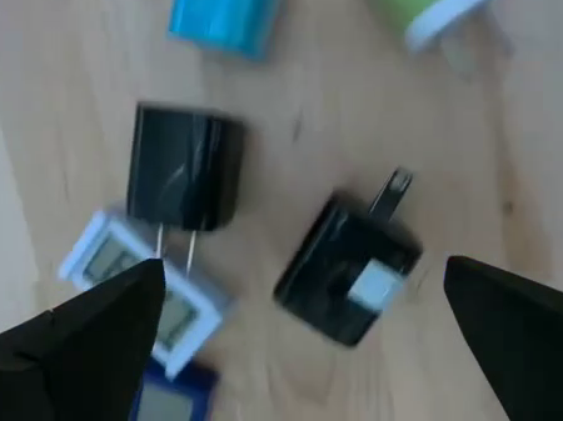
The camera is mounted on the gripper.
Suppose a light puff of air blows the green block at x=432, y=0 slightly toward the camera's right. Do the green block at x=432, y=0 and the blue block at x=225, y=8 end up further apart or closer together? further apart
To centre the green block at x=432, y=0 in the frame, would a right or left pan of the camera help? right
